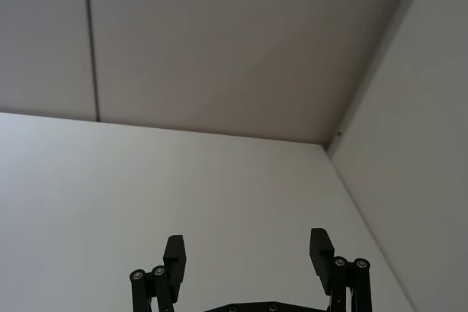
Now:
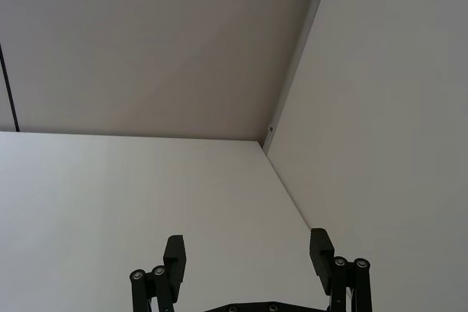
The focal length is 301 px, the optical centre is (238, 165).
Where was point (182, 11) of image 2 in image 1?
[263, 9]
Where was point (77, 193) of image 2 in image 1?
[150, 184]
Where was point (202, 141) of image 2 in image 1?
[266, 141]
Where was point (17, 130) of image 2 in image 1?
[98, 119]
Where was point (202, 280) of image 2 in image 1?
[267, 283]
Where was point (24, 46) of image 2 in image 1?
[113, 42]
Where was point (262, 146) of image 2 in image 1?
[327, 150]
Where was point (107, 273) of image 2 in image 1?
hidden
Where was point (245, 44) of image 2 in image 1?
[322, 45]
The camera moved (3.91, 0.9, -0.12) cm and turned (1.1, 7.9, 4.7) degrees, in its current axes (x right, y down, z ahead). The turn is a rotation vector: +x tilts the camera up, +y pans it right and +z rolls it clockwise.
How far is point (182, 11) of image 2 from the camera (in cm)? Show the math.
Match in image 1: (263, 9)
Lens distortion: small
With the camera's turn undone = (263, 9) rotated by (-1.1, -7.9, -4.7) degrees = (209, 16)
Disparity in x = 209 - 182 = 27 px
Pixels from centre = 209 - 238 = -29 px
Depth = (focal length × move right - pixels from centre × move ahead) / disparity = (301 × 3.91 - (-29) × (-0.12)) / 27 = (1176.91 - 3.48) / 27 = 1173.43 / 27 = 43.5 cm
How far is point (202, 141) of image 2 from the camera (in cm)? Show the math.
Match in image 1: (266, 141)
Lens distortion: small
With the camera's turn undone = (266, 141) rotated by (-1.1, -7.9, -4.7) degrees = (223, 146)
Disparity in x = 223 - 202 = 21 px
Pixels from centre = 223 - 238 = -15 px
Depth = (focal length × move right - pixels from centre × move ahead) / disparity = (301 × 3.91 - (-15) × (-0.12)) / 21 = (1176.91 - 1.8) / 21 = 1175.11 / 21 = 56.0 cm
